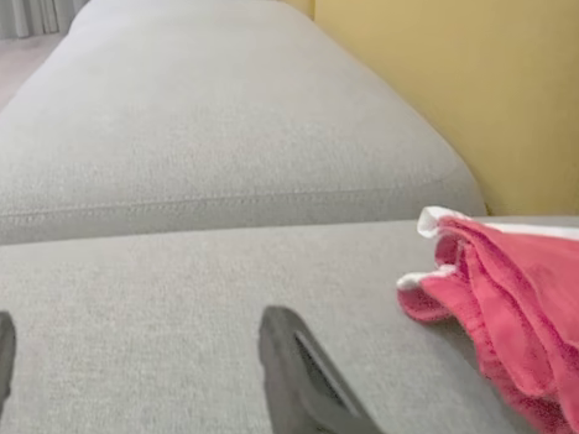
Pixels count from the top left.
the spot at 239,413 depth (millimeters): 248
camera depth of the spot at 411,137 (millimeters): 663
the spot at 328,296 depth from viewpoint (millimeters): 336
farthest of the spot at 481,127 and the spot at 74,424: spot at 481,127
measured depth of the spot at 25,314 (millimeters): 303
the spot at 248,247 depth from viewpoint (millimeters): 399
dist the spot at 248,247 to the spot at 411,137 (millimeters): 315
